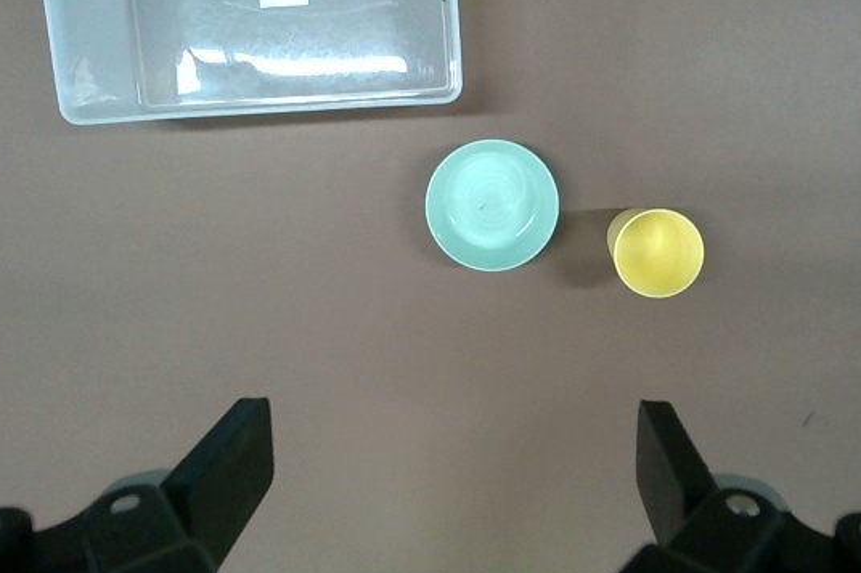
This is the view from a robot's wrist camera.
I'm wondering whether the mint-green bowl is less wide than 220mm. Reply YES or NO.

YES.

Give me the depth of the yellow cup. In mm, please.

About 581mm.

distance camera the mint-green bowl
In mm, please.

About 599mm.

